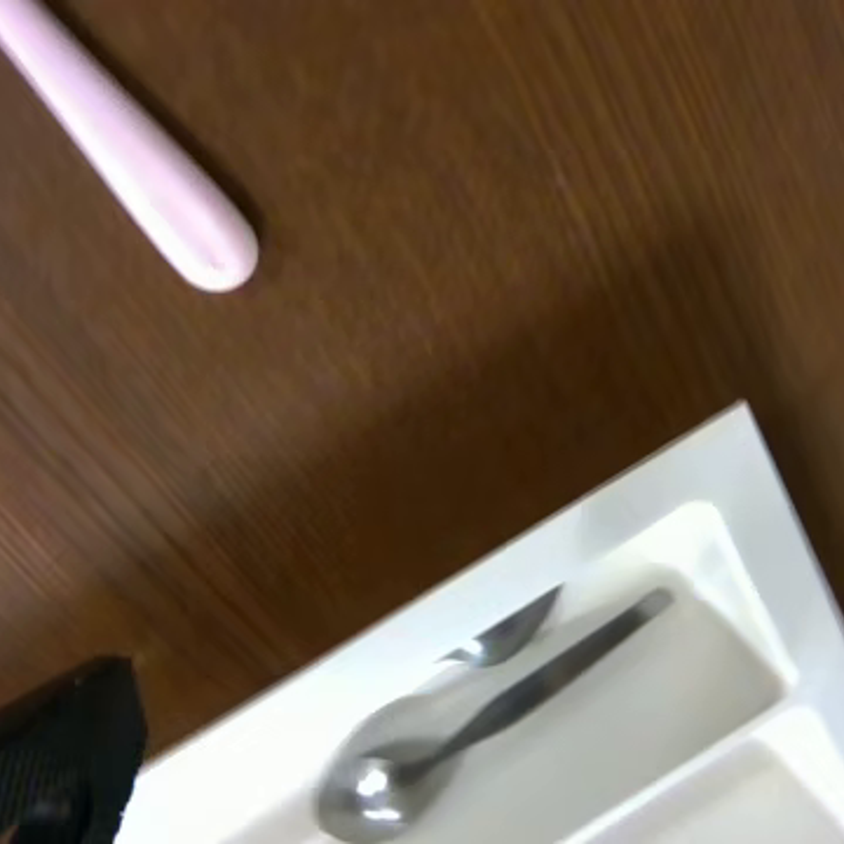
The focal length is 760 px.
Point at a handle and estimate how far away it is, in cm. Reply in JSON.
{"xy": [174, 202], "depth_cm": 19.8}
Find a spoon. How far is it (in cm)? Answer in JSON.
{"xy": [378, 788], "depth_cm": 24.5}
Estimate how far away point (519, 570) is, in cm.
19.6
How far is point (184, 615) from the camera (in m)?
0.23
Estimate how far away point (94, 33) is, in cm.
18.7
